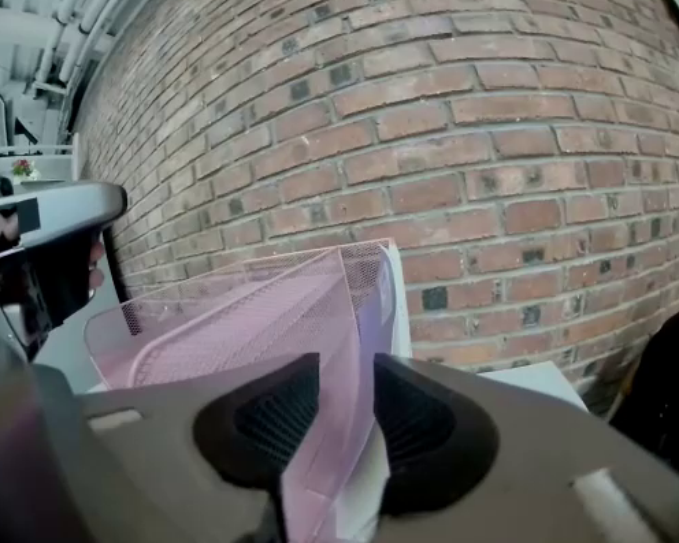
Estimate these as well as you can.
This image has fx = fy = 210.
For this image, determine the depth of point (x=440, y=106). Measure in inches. 9.6
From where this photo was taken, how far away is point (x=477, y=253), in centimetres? 29.5
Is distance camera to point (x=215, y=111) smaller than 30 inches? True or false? true
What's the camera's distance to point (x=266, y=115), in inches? 12.8
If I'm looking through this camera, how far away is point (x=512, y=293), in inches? 11.5
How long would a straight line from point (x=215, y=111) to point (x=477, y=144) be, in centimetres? 53.7
